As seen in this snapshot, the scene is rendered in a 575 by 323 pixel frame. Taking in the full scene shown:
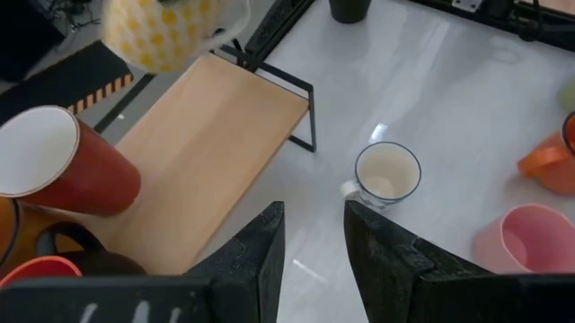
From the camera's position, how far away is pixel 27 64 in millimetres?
1921

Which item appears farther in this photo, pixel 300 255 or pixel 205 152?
pixel 300 255

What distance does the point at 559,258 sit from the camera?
0.35 meters

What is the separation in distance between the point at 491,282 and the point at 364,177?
1.168 ft

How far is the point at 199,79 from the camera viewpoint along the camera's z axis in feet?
1.40

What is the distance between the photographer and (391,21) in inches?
24.78

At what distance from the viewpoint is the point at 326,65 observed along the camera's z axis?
1.968 feet

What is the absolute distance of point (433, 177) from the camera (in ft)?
1.58

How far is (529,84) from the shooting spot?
532mm

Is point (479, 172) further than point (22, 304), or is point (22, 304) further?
point (479, 172)

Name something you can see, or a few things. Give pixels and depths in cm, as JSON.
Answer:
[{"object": "red mug", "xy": [68, 166], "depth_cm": 25.4}]

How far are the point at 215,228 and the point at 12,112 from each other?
2.24 meters

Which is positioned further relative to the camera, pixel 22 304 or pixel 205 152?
pixel 205 152

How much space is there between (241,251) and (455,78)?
2.023ft

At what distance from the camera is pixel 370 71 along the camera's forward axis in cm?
58.3

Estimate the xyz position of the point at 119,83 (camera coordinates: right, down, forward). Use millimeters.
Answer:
(-1065, -501, 1797)

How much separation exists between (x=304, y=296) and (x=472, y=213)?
0.29 meters

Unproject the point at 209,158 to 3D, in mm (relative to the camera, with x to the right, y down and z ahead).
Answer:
(-103, -8, 373)
